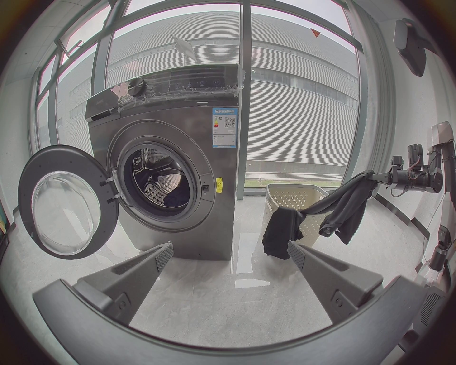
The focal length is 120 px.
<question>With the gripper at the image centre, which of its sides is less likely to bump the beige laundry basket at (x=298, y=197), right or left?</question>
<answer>Left</answer>
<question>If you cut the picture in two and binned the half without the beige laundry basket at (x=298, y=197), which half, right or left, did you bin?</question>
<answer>Left</answer>
